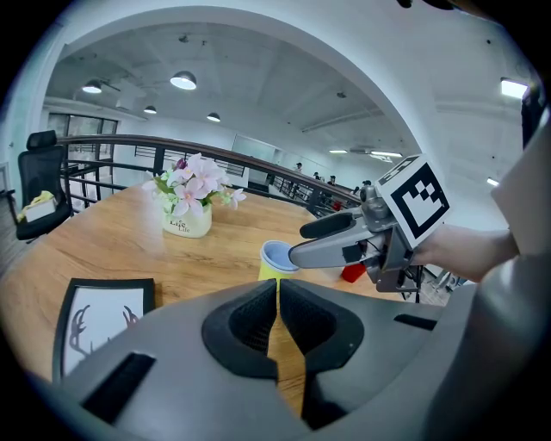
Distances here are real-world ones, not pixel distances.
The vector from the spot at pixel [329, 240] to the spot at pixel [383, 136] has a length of 532.7 centimeters.
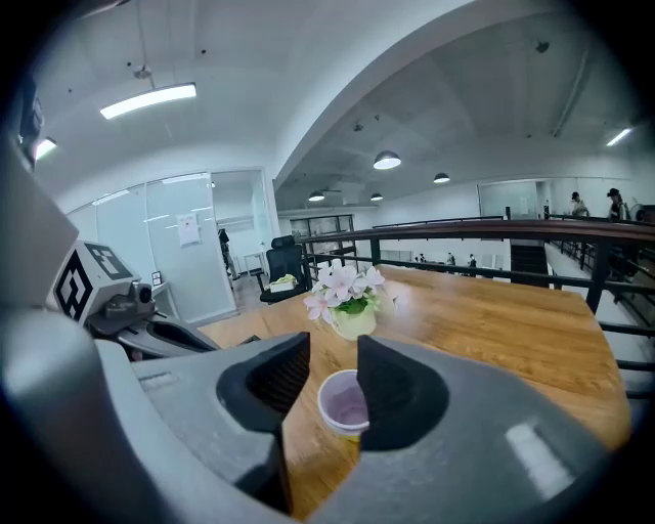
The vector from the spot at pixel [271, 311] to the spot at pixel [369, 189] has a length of 633.9 centimeters.
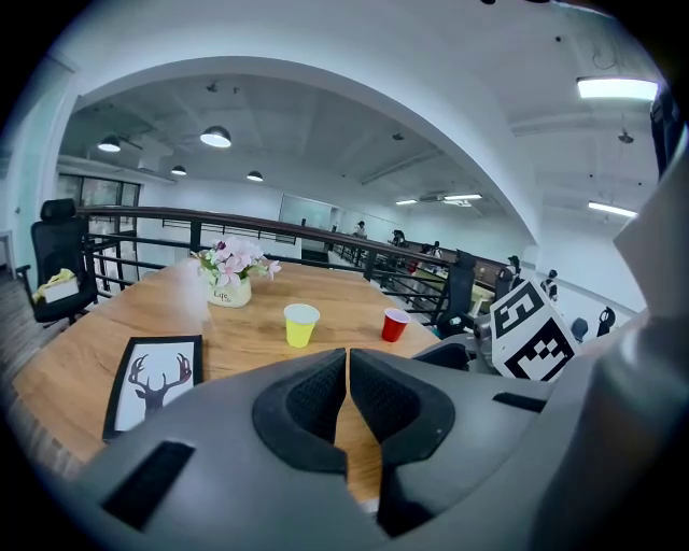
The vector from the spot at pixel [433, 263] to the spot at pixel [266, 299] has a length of 155.9 centimeters.
